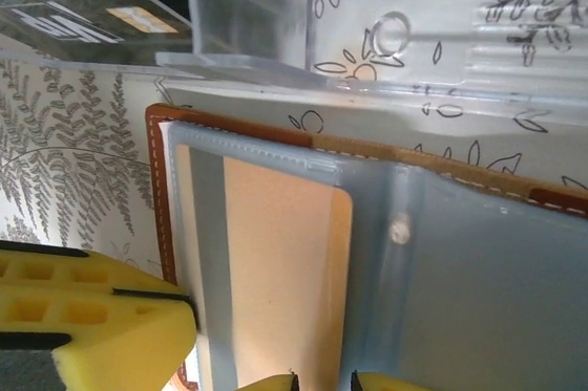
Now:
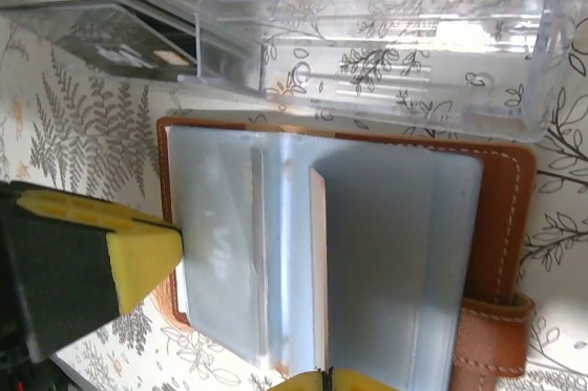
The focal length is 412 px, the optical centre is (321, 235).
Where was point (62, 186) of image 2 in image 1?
[29, 214]
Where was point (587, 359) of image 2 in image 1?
out of view
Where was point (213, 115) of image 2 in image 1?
[226, 116]
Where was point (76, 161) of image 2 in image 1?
[40, 183]
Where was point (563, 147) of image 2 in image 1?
out of view
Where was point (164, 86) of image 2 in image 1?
[143, 73]
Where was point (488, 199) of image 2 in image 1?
out of view
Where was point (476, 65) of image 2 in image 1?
out of view
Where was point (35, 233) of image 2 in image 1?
out of view
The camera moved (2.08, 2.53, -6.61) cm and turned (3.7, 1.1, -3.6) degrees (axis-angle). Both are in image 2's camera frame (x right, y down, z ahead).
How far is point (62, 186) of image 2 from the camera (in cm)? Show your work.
In image 1: (29, 214)
Lens distortion: small
With the camera's turn undone = (29, 214) rotated by (-3.7, -1.1, 3.6) degrees = (19, 222)
Parallax in x = 19 - 62 = -43 px
Pixels from centre = 19 - 321 = -302 px
Depth = (focal length * move right - pixels from centre * move ahead) / parallax = (412 * 2.08 - (-302) * (-6.61)) / (-43) = (856.96 - 1996.22) / (-43) = -1139.26 / (-43) = 26.5 cm
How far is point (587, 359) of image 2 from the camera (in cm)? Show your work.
In image 1: out of view, so can't triangulate
Estimated depth ~ 11.0 cm
